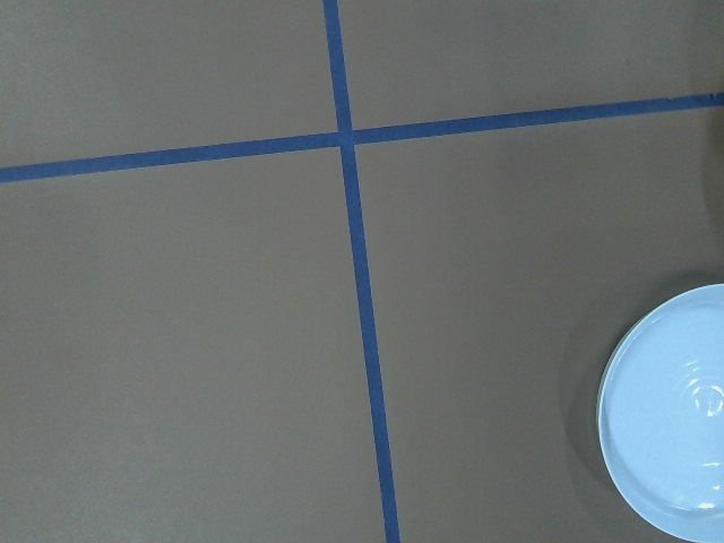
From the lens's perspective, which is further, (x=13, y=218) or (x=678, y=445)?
(x=678, y=445)

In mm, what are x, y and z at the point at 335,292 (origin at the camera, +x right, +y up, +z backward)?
(-19, -12, -368)

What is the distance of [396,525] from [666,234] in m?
0.285

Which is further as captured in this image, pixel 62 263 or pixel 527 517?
pixel 527 517

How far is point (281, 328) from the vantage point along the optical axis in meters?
0.367

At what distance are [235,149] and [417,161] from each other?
12.6 cm

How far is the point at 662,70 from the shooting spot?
0.373m

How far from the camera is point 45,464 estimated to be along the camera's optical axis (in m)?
0.363

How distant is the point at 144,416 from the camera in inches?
14.36

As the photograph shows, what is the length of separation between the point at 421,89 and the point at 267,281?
0.170 m

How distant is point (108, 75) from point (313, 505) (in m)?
0.329

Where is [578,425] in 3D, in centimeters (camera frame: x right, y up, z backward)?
(15.6, -11.0, -38.1)

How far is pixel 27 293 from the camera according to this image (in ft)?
1.172

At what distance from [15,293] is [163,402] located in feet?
0.408

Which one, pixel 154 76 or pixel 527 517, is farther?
pixel 527 517

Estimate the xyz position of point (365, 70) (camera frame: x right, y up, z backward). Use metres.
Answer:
(0.002, 0.141, -0.363)

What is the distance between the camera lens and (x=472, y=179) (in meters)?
0.369

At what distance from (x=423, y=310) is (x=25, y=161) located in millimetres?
290

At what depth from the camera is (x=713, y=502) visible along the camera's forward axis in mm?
384

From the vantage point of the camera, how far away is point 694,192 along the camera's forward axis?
377 mm

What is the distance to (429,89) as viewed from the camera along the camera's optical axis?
0.365 meters
